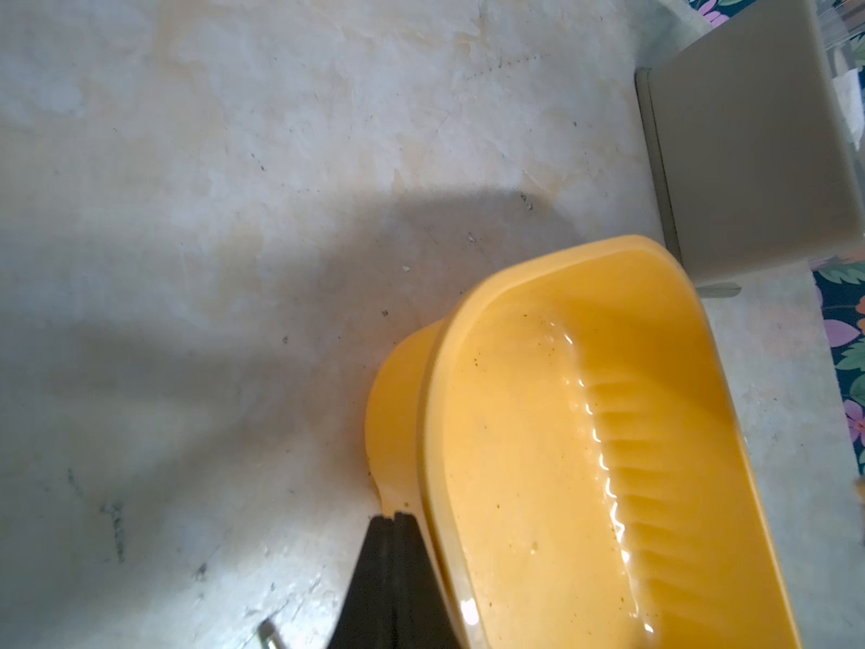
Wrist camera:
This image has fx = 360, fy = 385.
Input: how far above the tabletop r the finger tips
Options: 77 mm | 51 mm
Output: 51 mm
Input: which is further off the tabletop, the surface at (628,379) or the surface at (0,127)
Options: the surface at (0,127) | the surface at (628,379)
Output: the surface at (628,379)
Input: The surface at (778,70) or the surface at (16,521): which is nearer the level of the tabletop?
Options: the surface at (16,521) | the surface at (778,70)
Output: the surface at (16,521)
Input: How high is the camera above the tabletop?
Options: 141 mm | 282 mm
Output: 141 mm
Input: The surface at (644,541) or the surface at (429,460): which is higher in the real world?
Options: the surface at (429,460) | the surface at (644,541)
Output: the surface at (429,460)
